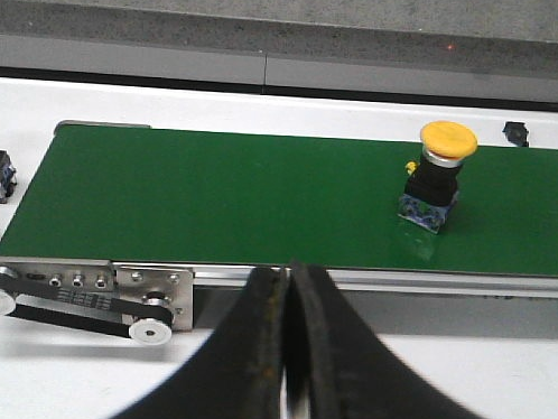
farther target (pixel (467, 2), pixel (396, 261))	pixel (467, 2)
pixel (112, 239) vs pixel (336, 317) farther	pixel (112, 239)
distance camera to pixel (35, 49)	62 cm
